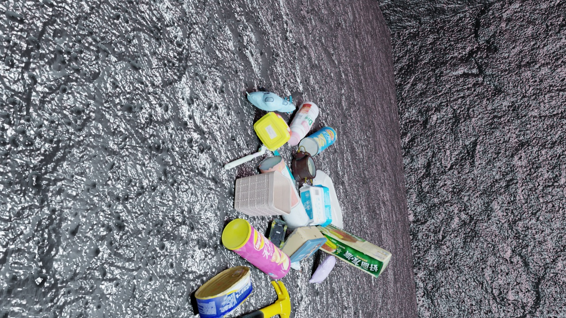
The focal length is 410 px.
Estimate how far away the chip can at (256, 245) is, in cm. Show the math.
Edges: (224, 227), (289, 269)
Physical size across the line of sight: about 18.1 cm
Apparent size = sqrt((289 - 224)^2 + (269 - 227)^2) = 77 px
Distance = focal length * physical size / apparent size = 410 * 18.1 / 77 = 96.4 cm
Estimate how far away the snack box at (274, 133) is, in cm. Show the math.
Edges: (261, 117), (282, 145)
Physical size across the line of sight: about 9.6 cm
Apparent size = sqrt((282 - 261)^2 + (145 - 117)^2) = 35 px
Distance = focal length * physical size / apparent size = 410 * 9.6 / 35 = 112.5 cm
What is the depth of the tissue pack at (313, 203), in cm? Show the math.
Edges: (315, 185), (322, 226)
Physical size across the line of sight: about 13.2 cm
Apparent size = sqrt((322 - 315)^2 + (226 - 185)^2) = 42 px
Distance = focal length * physical size / apparent size = 410 * 13.2 / 42 = 128.9 cm
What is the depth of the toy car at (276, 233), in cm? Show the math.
Edges: (280, 219), (275, 245)
Physical size across the line of sight: about 6.8 cm
Apparent size = sqrt((280 - 275)^2 + (245 - 219)^2) = 26 px
Distance = focal length * physical size / apparent size = 410 * 6.8 / 26 = 107.2 cm
